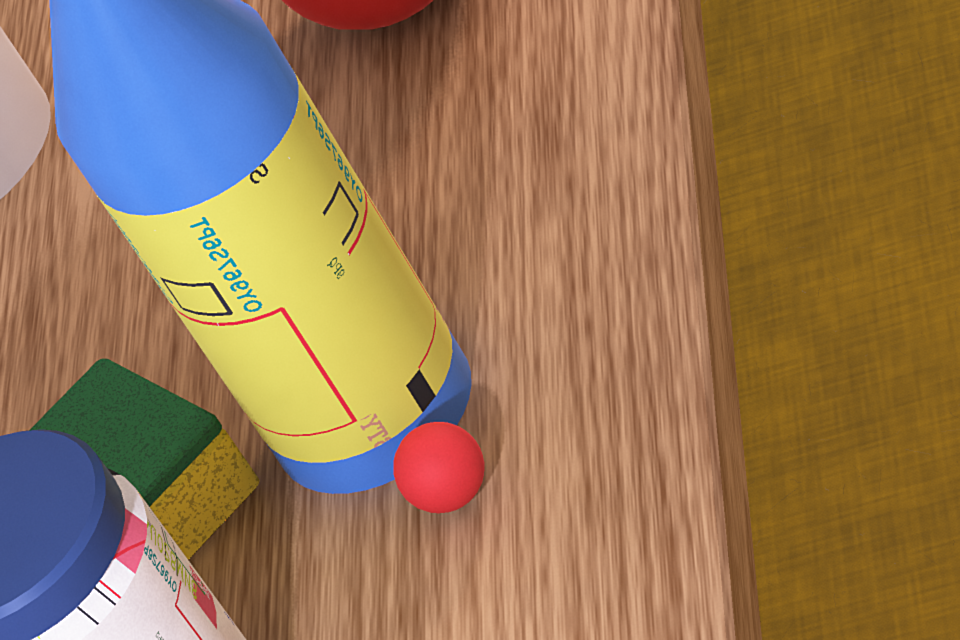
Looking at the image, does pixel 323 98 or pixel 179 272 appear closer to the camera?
pixel 179 272

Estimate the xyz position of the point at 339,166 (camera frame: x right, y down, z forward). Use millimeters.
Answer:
(-40, -44, 934)

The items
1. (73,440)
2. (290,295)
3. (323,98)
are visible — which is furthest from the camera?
(323,98)

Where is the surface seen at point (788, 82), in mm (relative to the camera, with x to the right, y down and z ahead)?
(208, -160, 2213)

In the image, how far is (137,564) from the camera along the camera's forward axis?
2.821 ft

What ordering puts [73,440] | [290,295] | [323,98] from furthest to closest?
[323,98], [290,295], [73,440]

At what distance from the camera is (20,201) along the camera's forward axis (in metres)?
1.154

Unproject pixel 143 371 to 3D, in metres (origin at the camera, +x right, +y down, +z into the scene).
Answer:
(-0.109, 0.017, 1.064)

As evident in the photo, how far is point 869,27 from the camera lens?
2.218 m

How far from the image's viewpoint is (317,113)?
93.2cm

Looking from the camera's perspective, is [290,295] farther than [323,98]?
No

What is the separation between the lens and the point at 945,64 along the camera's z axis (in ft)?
7.093

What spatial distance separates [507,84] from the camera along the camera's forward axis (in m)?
1.089

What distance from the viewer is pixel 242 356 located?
0.947 meters

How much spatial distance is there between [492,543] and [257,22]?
0.542 ft

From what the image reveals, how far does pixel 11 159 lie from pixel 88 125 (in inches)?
10.65

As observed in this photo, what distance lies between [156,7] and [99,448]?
16.9 cm

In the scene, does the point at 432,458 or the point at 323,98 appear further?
the point at 323,98

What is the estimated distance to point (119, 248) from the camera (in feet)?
3.652

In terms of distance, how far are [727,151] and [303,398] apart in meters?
1.260

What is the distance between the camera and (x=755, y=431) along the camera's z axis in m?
2.005

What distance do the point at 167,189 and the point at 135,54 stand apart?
1.58 inches

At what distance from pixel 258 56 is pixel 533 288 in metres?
0.153
